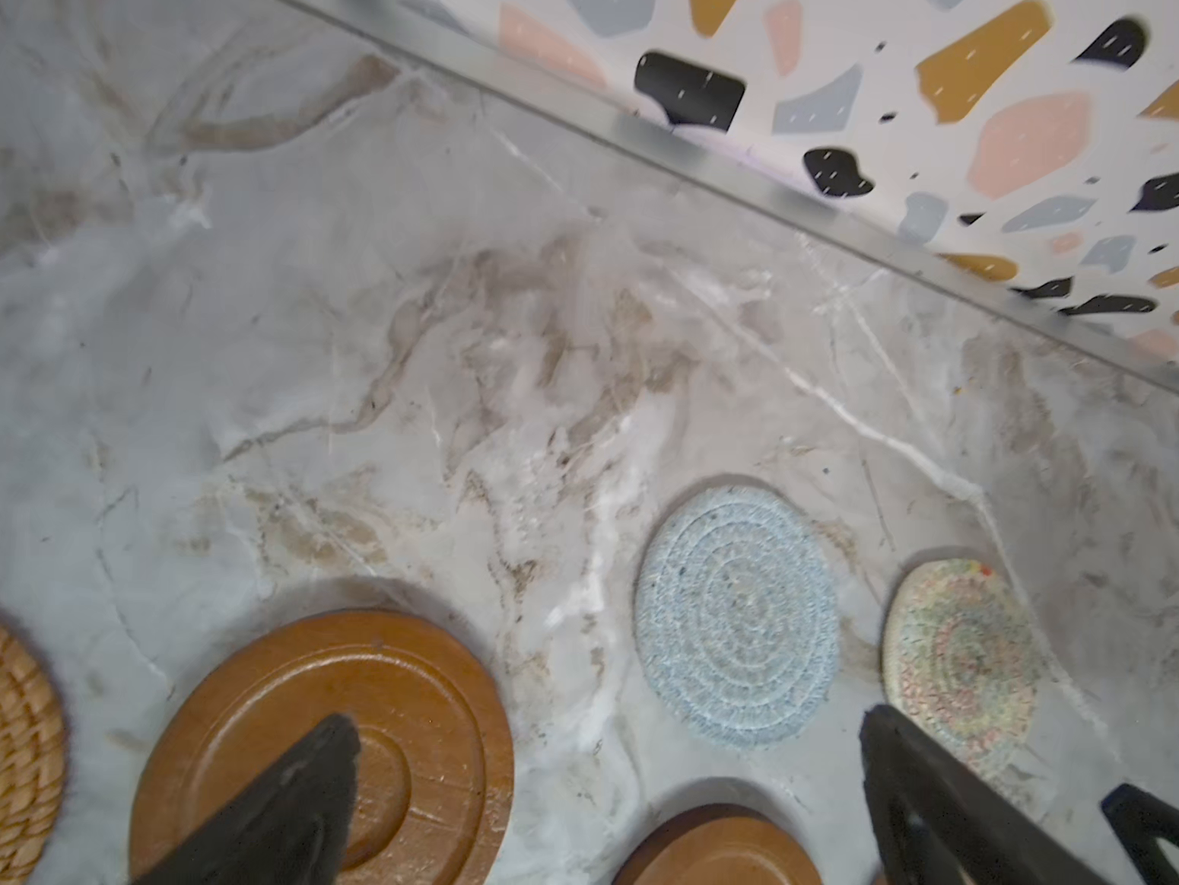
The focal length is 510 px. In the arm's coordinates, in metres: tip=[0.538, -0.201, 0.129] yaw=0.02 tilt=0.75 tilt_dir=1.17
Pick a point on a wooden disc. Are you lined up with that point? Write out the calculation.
Wooden disc: pixel (379, 667)
Spot straight below the gripper: (497, 657)
Offset right in the image ≈ -0.041 m
Offset up in the image ≈ 0.001 m
Image right, in the arm's axes = (cos(yaw), sin(yaw)) = (cos(0.02), sin(0.02)) = (1.000, 0.020)
Image up, in the arm's axes = (-sin(yaw), cos(yaw)) = (-0.020, 1.000)
Move = offset right × image right + offset up × image up = -0.041 × (1.000, 0.020) + 0.001 × (-0.020, 1.000) = (-0.041, 0.000) m
New position = tip + move = (0.538, -0.201) + (-0.041, 0.000) = (0.497, -0.201) m
Distance to move = √((-0.041)² + 0.000²) = 0.041 m
Lined up (within 0.02 m)? 0.041 ≥ 0.02, so no
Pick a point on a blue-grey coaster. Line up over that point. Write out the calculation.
Blue-grey coaster: pixel (733, 591)
Spot straight below the gripper: (497, 657)
Offset right in the image ≈ 0.102 m
Offset up in the image ≈ 0.021 m
Image right, in the arm's axes = (cos(yaw), sin(yaw)) = (cos(0.02), sin(0.02)) = (1.000, 0.020)
Image up, in the arm's axes = (-sin(yaw), cos(yaw)) = (-0.020, 1.000)
Move = offset right × image right + offset up × image up = 0.102 × (1.000, 0.020) + 0.021 × (-0.020, 1.000) = (0.102, 0.023) m
New position = tip + move = (0.538, -0.201) + (0.102, 0.023) = (0.640, -0.178) m
Distance to move = √(0.102² + 0.023²) = 0.105 m
Lined up to begin with (within 0.02 m)? 0.105 ≥ 0.02, so no
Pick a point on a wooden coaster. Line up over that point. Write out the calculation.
Wooden coaster: pixel (8, 711)
Spot straight below the gripper: (497, 657)
Offset right in the image ≈ -0.137 m
Offset up in the image ≈ -0.005 m
Image right, in the arm's axes = (cos(yaw), sin(yaw)) = (cos(0.02), sin(0.02)) = (1.000, 0.020)
Image up, in the arm's axes = (-sin(yaw), cos(yaw)) = (-0.020, 1.000)
Move = offset right × image right + offset up × image up = -0.137 × (1.000, 0.020) + (-0.005) × (-0.020, 1.000) = (-0.137, -0.008) m
New position = tip + move = (0.538, -0.201) + (-0.137, -0.008) = (0.401, -0.209) m
Distance to move = √((-0.137)² + (-0.008)²) = 0.137 m
Lined up to begin with (within 0.02 m)? 0.137 ≥ 0.02, so no
